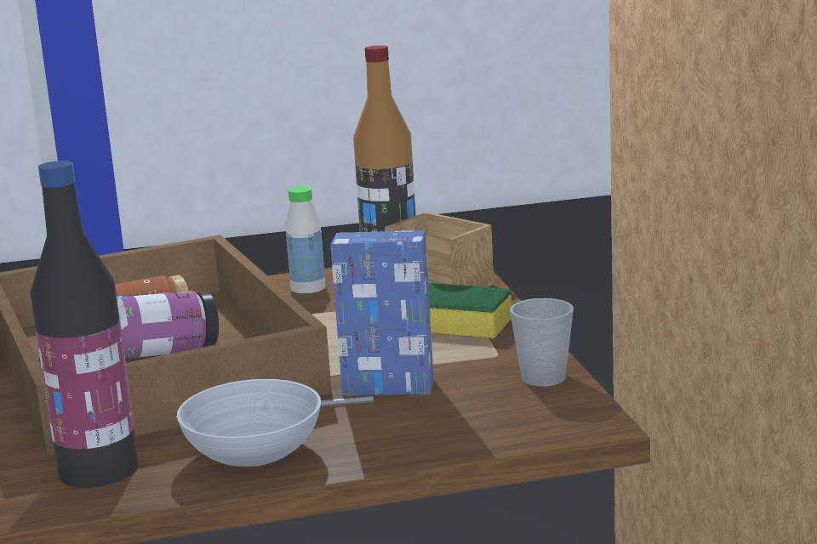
<question>what is distance of the bottle @ (304, 242) to the camera
(Unit: centimetres)</question>
<answer>175 centimeters</answer>
<question>In terms of depth, which comes first from the camera: the bowl @ (248, 418) or the surface at (425, 519)?</question>
<answer>The bowl @ (248, 418)</answer>
<question>Report the depth difference of the surface at (502, 203) with respect to the surface at (288, 226). (Unit: centimetres)</question>
<answer>292 centimeters</answer>
